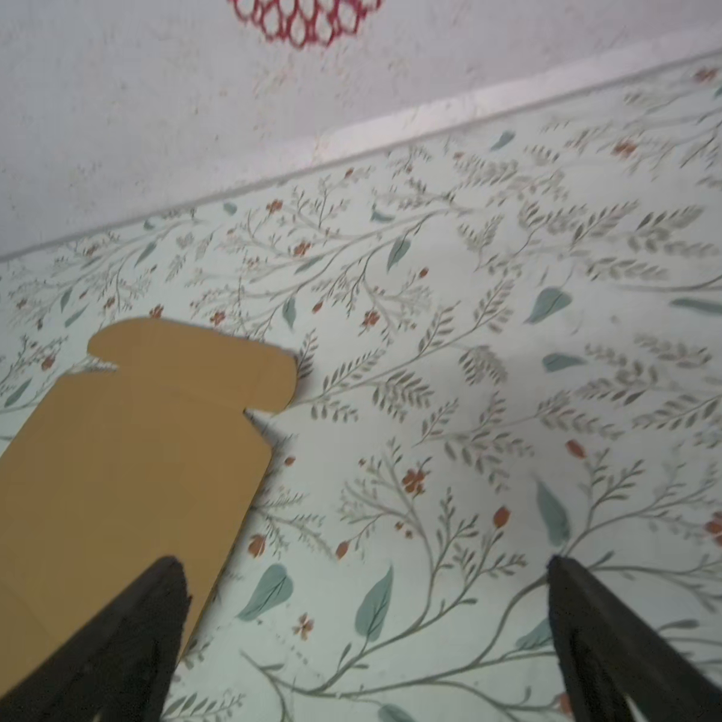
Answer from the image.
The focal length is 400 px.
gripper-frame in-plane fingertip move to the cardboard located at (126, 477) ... Left 17.7 centimetres / down 11.7 centimetres.
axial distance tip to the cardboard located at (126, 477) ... 15.9 centimetres.
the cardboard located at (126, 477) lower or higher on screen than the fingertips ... Higher.
